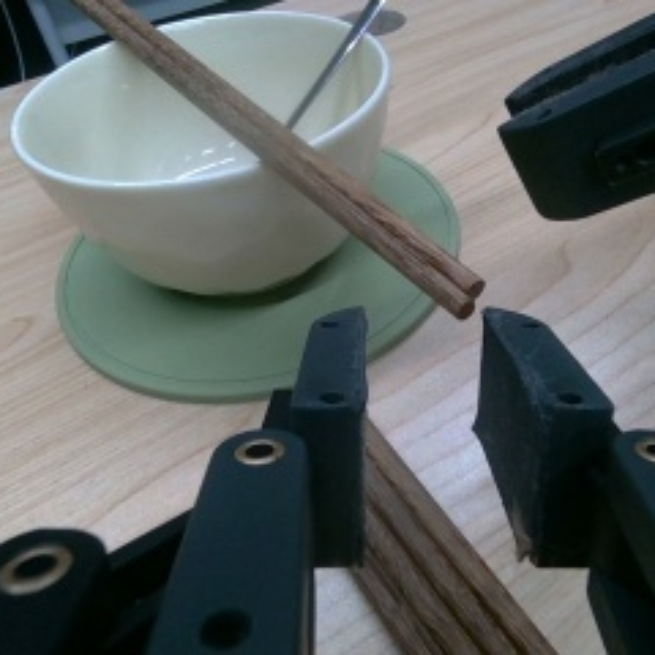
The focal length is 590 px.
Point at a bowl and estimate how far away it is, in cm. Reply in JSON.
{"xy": [170, 197], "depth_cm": 15.3}
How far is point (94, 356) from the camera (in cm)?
20.4
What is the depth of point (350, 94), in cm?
22.2
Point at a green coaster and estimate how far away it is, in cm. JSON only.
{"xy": [186, 347], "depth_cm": 20.2}
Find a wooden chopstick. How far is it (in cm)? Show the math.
Position in the image: (424, 577)
Opposite edges: (374, 604), (459, 536)
Size in pixels = √((459 - 374)² + (604 - 536)²) = 109 px
Physical size ≈ 2.7 cm
Distance from the camera = focal length · physical size / size in pixels = 590 · 2.7 / 109 = 14.6 cm
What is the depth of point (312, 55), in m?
0.230
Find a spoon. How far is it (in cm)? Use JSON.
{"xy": [342, 47], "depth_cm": 20.9}
